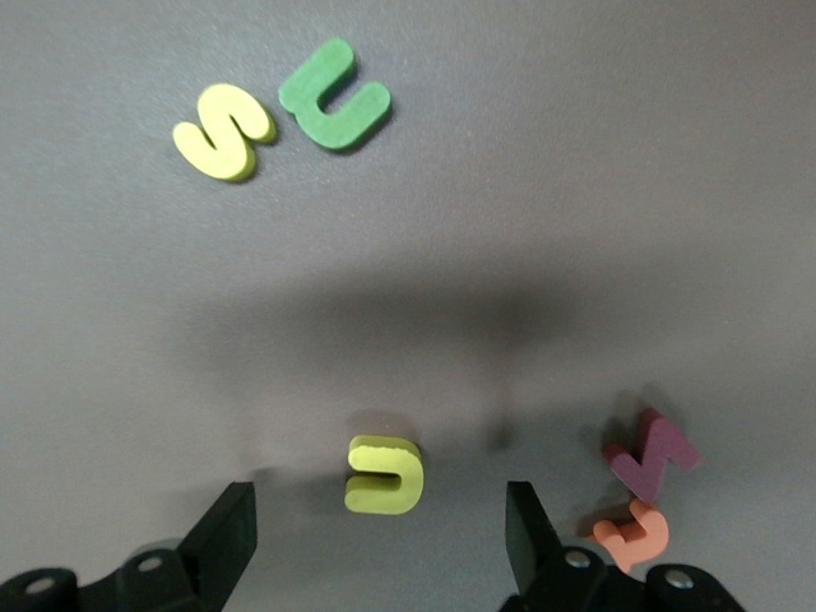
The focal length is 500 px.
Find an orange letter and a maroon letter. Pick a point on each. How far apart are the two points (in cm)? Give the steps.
Orange letter: pixel (635, 534), depth ≈ 16.2 cm
Maroon letter: pixel (654, 455), depth ≈ 15.4 cm
Gap in the image plane ≈ 2.9 cm
Depth gap = 16.2 - 15.4 = 0.8 cm
Distance = √(gap in the image plane² + depth gap²) = √(2.9² + 0.8²) = 3.0 cm
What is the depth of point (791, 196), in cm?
14.7
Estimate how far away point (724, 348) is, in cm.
15.6
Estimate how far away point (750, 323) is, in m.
0.15
